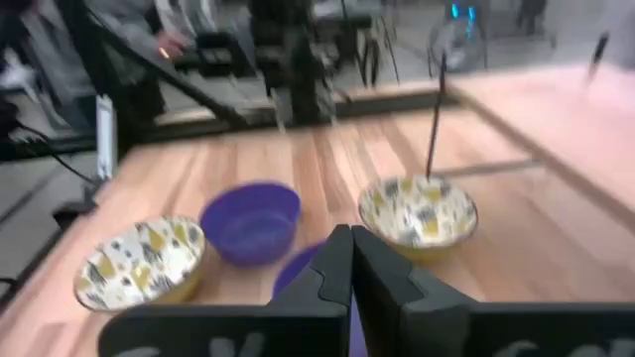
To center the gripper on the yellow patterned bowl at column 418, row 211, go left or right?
Right.

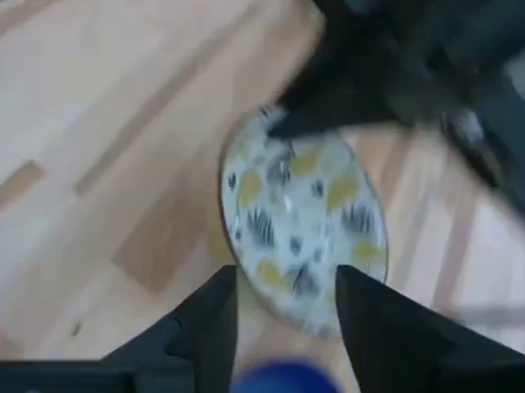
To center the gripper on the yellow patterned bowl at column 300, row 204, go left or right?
Right.

